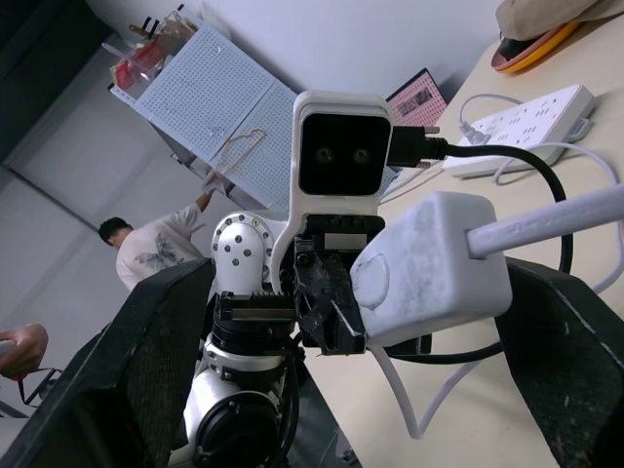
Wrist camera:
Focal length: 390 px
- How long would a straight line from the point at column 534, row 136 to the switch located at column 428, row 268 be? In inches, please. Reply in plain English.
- Roughly 16.5 inches.
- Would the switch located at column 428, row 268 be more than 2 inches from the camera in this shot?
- yes
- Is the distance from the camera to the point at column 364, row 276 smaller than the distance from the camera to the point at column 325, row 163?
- yes
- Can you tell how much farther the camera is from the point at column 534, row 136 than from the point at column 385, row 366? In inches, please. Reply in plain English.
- by 9.1 inches
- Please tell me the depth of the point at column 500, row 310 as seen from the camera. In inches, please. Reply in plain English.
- It's about 2.8 inches away.
